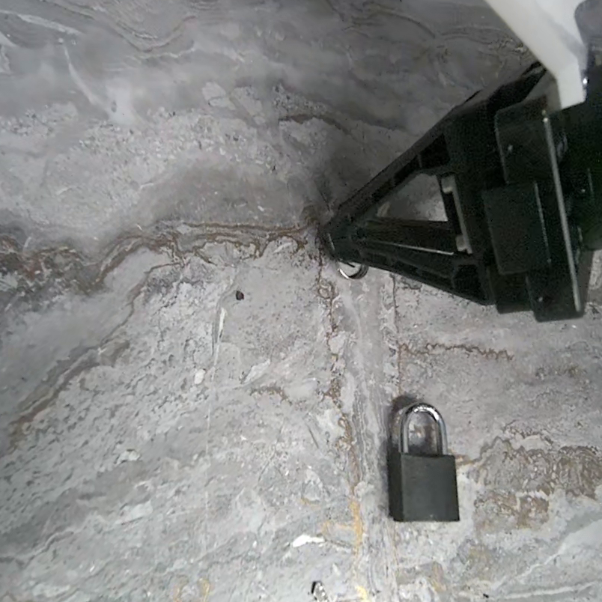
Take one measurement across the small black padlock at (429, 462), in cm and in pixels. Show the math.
Physical span ≈ 3.2 cm
Opposite edges: (388, 464), (454, 461)
Span in the image = sqrt((454 - 388)^2 + (464 - 461)^2) = 66 px
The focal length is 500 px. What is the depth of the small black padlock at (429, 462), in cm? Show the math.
Distance = focal length * physical span / span in the image = 500 * 3.2 / 66 = 24.2 cm
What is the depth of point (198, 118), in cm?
23.8
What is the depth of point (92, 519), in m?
0.184
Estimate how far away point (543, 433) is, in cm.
27.4
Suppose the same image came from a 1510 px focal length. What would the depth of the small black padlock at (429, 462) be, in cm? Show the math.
Distance = focal length * physical span / span in the image = 1510 * 3.2 / 66 = 73.2 cm
